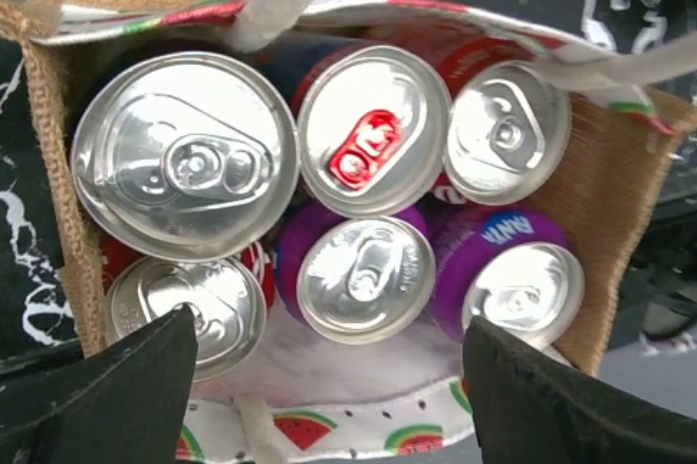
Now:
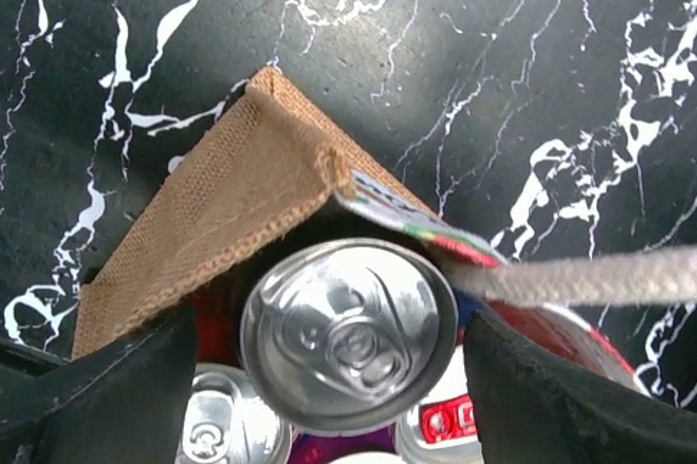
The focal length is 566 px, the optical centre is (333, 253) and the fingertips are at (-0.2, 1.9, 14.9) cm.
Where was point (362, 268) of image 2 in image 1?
[151, 97]
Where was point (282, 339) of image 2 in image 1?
[133, 204]
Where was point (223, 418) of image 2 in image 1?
[188, 298]
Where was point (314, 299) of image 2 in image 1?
[130, 153]
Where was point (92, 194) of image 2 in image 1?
[1, 196]
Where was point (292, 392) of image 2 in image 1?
[188, 238]
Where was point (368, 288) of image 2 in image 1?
[170, 111]
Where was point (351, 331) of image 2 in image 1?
[182, 156]
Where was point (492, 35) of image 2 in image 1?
out of view
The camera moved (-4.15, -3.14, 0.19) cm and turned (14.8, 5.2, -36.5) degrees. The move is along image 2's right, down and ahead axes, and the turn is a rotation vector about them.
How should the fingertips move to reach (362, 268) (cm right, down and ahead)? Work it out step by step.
Match in image 1: (151, 97)
Lens distortion: small
With the camera's turn undone = (151, 97) rotated by (-14.8, -5.2, 36.5) degrees = (190, 146)
Parallax in x = 190 - 362 = -172 px
Pixels from centre = 190 - 333 = -143 px
Depth = (focal length × move right - pixels from centre × move ahead) / parallax = (566 × (-4.15) - (-143) × 0.19) / (-172) = (-2348.9 - (-27.17)) / (-172) = -2321.73 / (-172) = 13.5 cm
Right of the camera = (x - centre x) × depth / focal length = (362 - 333) × 13.5 / 566 = 0.7 cm
Down from the camera = (y - centre y) × depth / focal length = (268 - 253) × 13.5 / 566 = 0.4 cm
Offset = (right, down, depth) - fingertips = (0.7, 0.4, 13.5) - (-0.2, 1.9, 14.9) = (0.9, -1.5, -1.4) cm
If I closed now, would that point be between the fingertips? no
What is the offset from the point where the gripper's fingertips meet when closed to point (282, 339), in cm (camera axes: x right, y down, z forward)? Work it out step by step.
Match in image 1: (133, 204)
Lens distortion: small
With the camera's turn undone = (133, 204) rotated by (-14.8, -5.2, 36.5) degrees = (106, 214)
Parallax in x = 106 - 282 = -176 px
Pixels from centre = 106 - 333 = -227 px
Depth = (focal length × move right - pixels from centre × move ahead) / parallax = (566 × (-4.15) - (-227) × 0.19) / (-176) = (-2348.9 - (-43.13)) / (-176) = -2305.77 / (-176) = 13.1 cm
Right of the camera = (x - centre x) × depth / focal length = (282 - 333) × 13.1 / 566 = -1.2 cm
Down from the camera = (y - centre y) × depth / focal length = (339 - 253) × 13.1 / 566 = 2.0 cm
Offset = (right, down, depth) - fingertips = (-1.2, 2.0, 13.1) - (-0.2, 1.9, 14.9) = (-1.0, 0.1, -1.8) cm
If I closed now, would that point be between the fingertips? maybe
